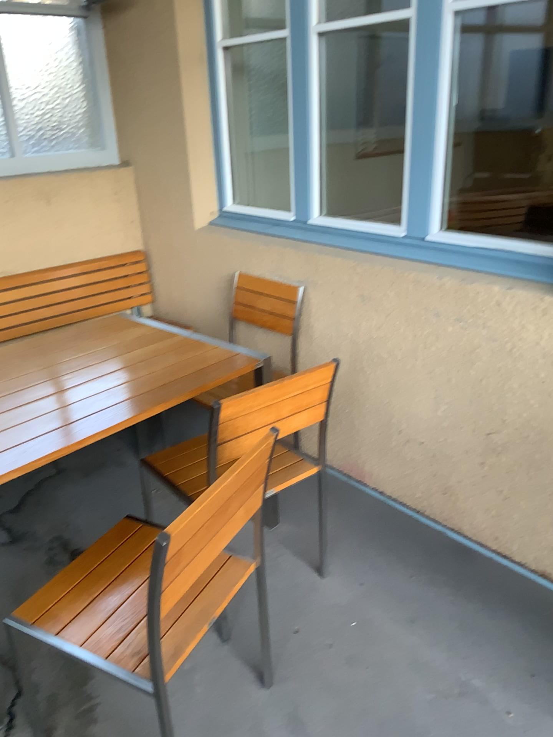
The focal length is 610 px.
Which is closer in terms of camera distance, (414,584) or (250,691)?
(250,691)

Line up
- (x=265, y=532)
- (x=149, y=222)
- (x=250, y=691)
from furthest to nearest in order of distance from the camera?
(x=149, y=222) > (x=265, y=532) > (x=250, y=691)

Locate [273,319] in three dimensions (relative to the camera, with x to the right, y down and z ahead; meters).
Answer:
(-0.01, -0.18, 2.72)

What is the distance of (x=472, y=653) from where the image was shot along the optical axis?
185cm

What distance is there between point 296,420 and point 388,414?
0.77m

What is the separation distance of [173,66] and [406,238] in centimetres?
147

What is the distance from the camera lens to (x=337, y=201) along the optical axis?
4207 millimetres

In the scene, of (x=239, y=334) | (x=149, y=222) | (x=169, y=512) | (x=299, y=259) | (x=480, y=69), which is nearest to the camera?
(x=169, y=512)

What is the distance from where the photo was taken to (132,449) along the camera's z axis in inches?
115

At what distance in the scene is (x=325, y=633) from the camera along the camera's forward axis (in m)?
1.94

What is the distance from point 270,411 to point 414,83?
1294mm

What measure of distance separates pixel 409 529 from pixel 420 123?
1527 millimetres

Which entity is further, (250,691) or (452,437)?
(452,437)

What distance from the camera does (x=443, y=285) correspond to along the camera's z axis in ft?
6.86

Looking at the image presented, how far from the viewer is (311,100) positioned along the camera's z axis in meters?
2.58

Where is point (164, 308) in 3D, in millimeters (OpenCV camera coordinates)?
(-649, -306, 3562)

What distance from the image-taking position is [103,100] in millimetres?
3316

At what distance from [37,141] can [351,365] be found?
2.05m

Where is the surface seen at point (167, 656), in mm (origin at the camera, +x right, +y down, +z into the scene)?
(-241, 658, 1356)

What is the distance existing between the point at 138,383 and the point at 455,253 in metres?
1.18

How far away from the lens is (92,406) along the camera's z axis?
1.86 metres

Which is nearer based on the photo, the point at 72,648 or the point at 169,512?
the point at 72,648

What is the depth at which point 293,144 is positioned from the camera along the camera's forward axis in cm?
270
